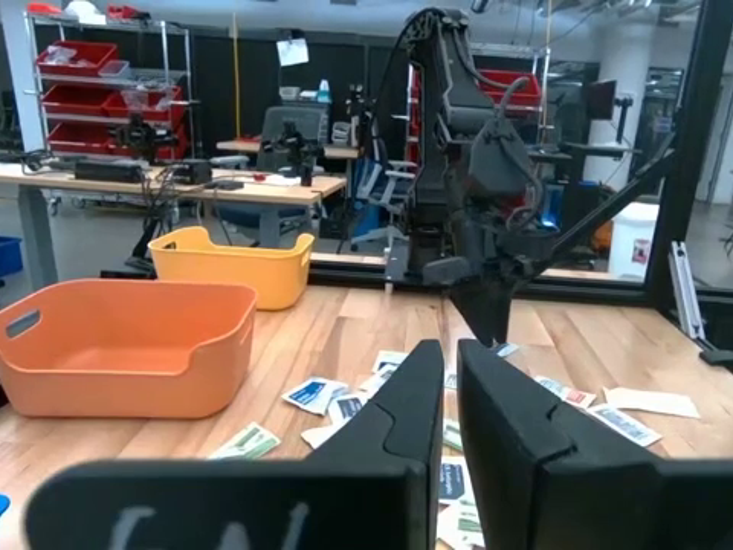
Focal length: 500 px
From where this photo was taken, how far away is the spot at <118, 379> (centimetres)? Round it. 41 centimetres
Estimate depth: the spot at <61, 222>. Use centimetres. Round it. 415 centimetres
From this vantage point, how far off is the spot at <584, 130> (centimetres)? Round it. 394 centimetres
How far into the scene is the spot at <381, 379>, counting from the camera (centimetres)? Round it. 50 centimetres
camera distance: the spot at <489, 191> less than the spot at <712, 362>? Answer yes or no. yes
